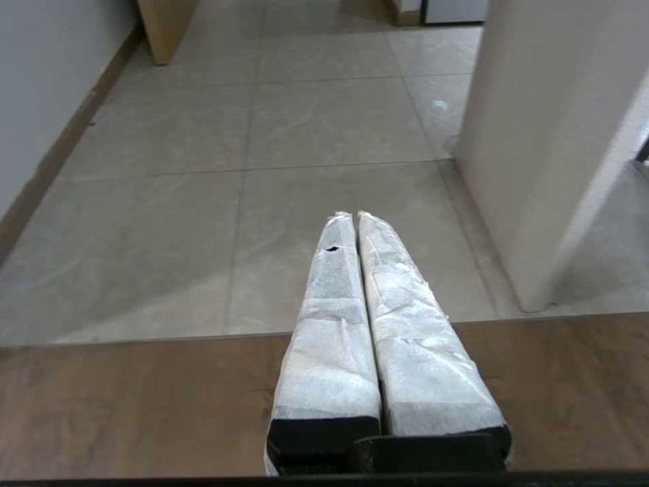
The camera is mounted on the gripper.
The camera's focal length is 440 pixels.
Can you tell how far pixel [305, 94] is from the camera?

approximately 175.9 centimeters

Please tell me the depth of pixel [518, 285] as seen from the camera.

approximately 102.1 centimeters

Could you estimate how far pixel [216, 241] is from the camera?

approximately 117.2 centimeters

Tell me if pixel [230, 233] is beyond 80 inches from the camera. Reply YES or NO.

NO

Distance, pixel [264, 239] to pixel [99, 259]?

approximately 42.8 centimeters

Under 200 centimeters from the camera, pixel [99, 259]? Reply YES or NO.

YES

